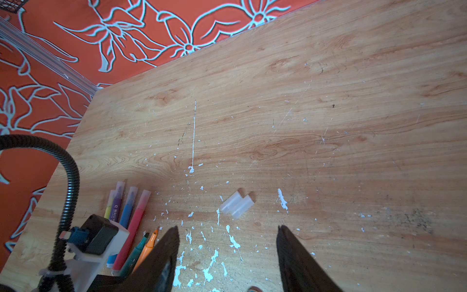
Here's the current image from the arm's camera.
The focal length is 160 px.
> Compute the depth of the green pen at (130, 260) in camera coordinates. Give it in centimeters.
27.7 centimeters.
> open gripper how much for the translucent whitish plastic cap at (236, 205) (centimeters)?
4.1 centimeters.
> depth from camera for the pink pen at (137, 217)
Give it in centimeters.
31.3 centimeters.
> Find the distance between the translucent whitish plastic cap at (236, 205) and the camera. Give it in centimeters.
24.7 centimeters.
